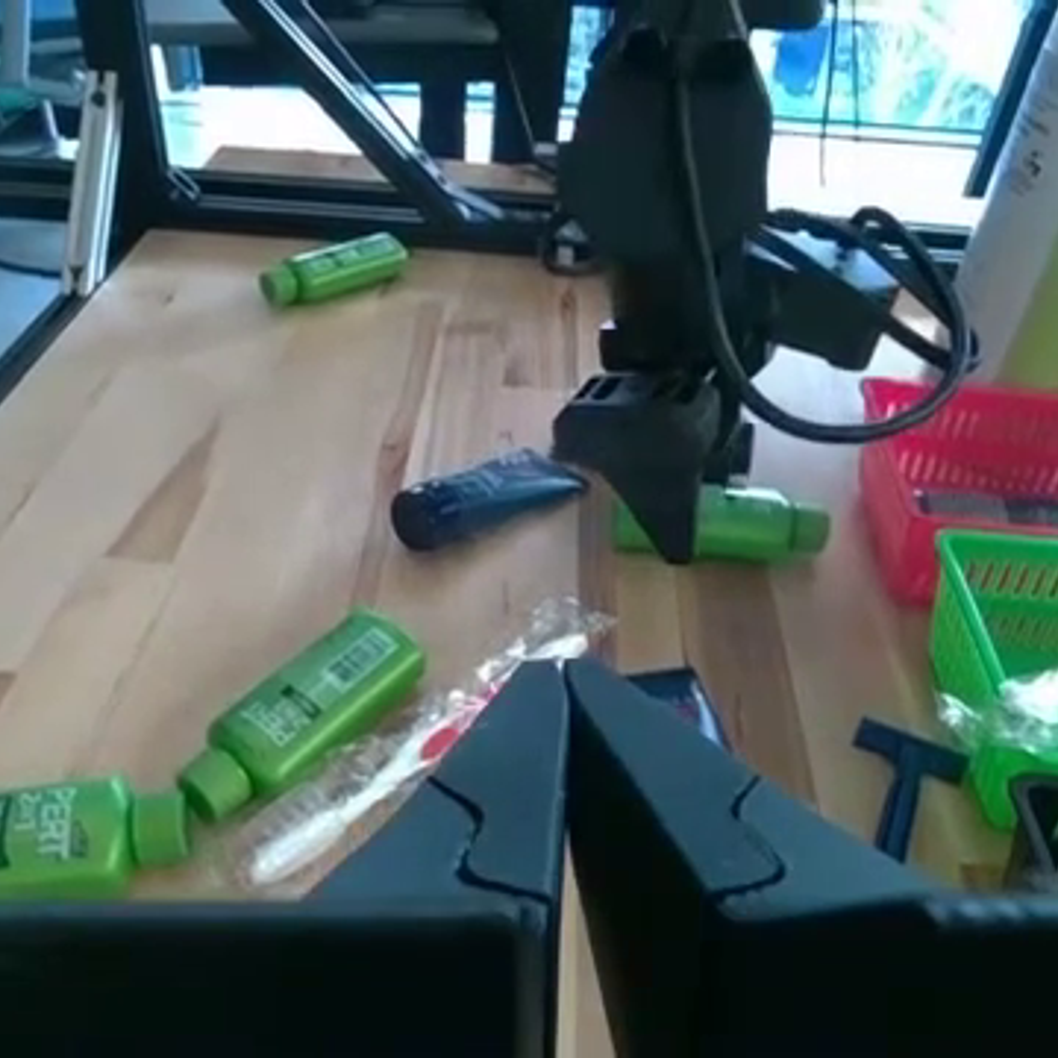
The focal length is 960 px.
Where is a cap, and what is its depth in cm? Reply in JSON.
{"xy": [160, 812], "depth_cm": 30.3}
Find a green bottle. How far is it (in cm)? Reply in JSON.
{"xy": [330, 692], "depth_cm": 34.1}
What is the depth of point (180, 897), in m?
0.298
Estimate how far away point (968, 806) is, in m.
0.343
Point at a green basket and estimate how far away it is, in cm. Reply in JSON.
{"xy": [1047, 601], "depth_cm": 38.5}
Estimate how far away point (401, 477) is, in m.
0.479
